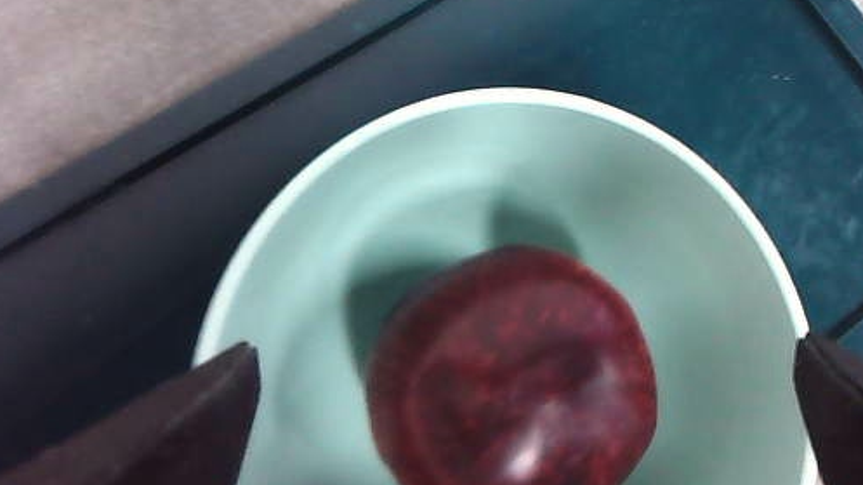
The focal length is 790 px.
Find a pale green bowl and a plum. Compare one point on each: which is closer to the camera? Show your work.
Pale green bowl: pixel (691, 256), depth ≈ 18.0 cm
Plum: pixel (513, 400), depth ≈ 15.1 cm
Depths: 15.1 < 18.0
Answer: plum
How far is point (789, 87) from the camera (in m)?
0.24
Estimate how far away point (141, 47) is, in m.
0.21
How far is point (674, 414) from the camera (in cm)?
18.9
